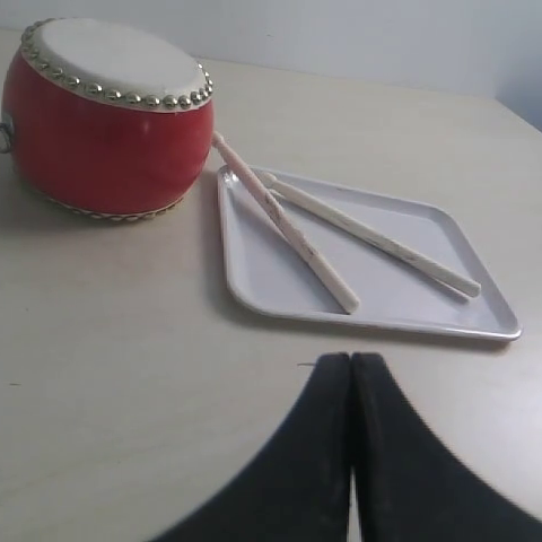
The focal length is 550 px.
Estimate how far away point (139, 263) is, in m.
0.383
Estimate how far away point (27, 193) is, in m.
0.397
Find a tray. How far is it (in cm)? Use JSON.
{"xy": [268, 277], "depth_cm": 42.0}
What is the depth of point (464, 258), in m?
0.551
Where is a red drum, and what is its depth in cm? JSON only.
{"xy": [106, 127], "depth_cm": 35.1}
